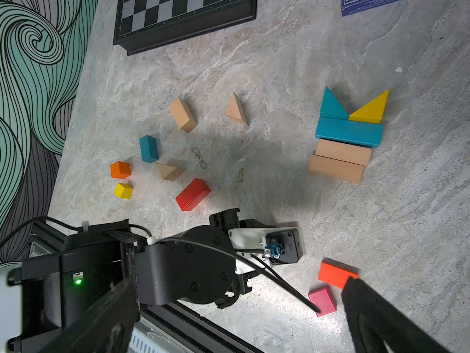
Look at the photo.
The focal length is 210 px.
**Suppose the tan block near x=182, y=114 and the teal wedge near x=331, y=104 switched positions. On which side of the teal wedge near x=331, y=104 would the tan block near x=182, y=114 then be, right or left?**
right

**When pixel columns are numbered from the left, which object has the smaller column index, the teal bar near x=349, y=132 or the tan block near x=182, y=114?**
the tan block

